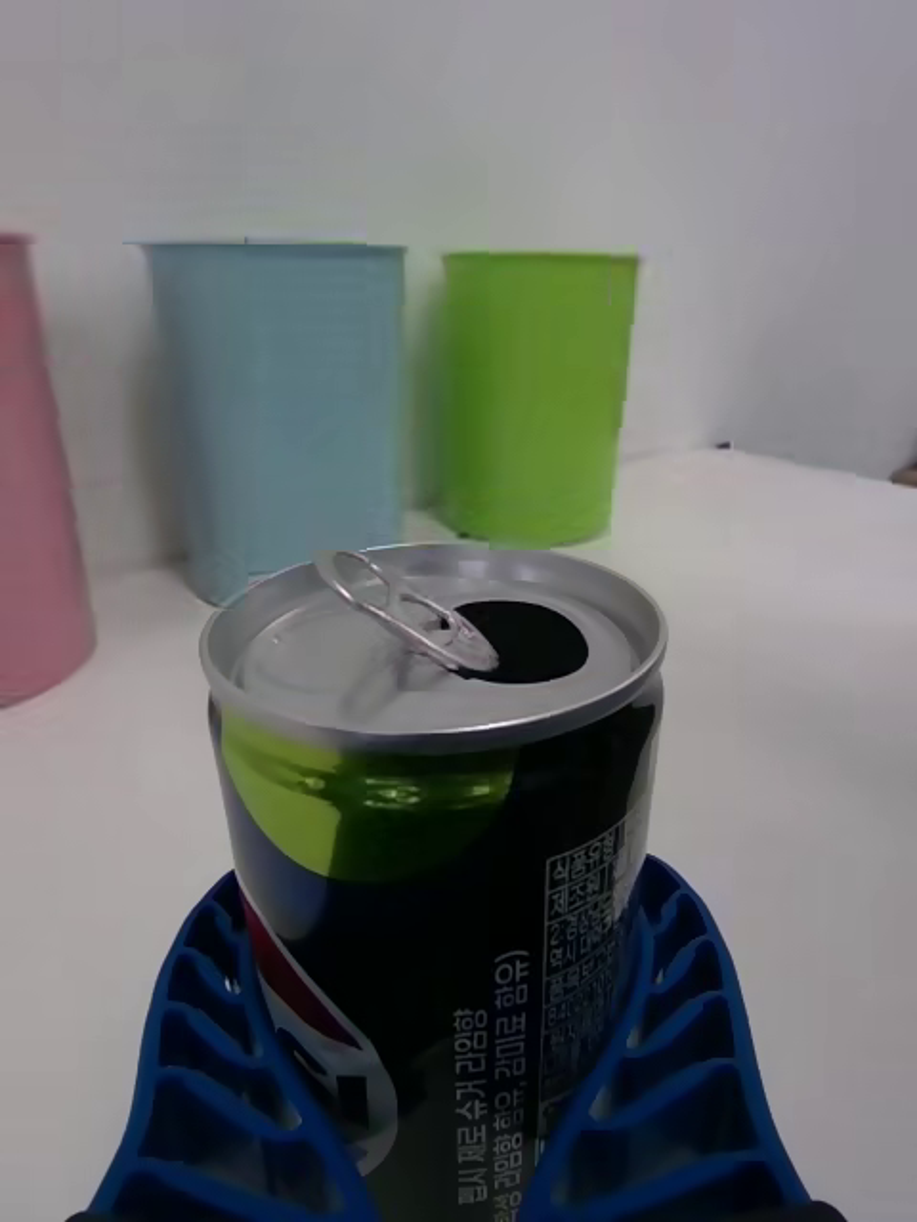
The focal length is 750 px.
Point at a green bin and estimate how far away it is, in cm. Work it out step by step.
Position in the image: (535, 375)
Edges: (446, 397), (624, 401)
Size in pixels = √((624 − 446)² + (401 − 397)²) = 178 px
Physical size ≈ 14.5 cm
Depth = focal length × physical size ÷ size in pixels = 750 × 14.5 ÷ 178 = 61.1 cm
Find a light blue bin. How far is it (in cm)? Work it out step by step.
Position in the image: (285, 396)
Edges: (172, 423), (400, 423)
Size in pixels = 400 − 172 = 228 px
Physical size ≈ 14.3 cm
Depth = focal length × physical size ÷ size in pixels = 750 × 14.3 ÷ 228 = 47.0 cm
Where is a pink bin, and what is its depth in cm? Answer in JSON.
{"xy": [46, 621], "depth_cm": 39.8}
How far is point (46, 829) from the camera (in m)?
0.30
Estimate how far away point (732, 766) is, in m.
0.34
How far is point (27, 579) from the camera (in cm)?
38.2
